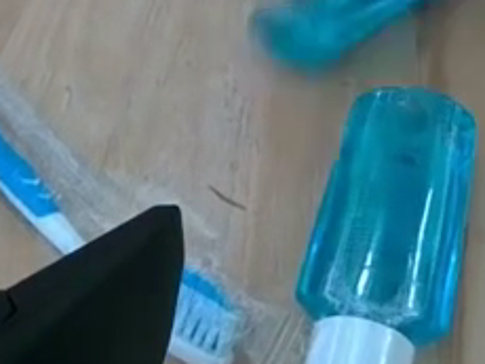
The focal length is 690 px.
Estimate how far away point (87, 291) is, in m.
0.074
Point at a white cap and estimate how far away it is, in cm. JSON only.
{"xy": [359, 360], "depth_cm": 13.8}
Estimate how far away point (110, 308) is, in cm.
7.8
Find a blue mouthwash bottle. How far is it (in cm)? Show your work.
Location: (378, 280)
Edge pixels: (307, 253), (456, 282)
Size in pixels = sqrt((456 - 307)**2 + (282 - 253)**2) = 152 px
Real size ~ 3.5 cm
Distance = focal length * real size / size in pixels = 690 * 3.5 / 152 = 15.9 cm
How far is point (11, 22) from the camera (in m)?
0.240
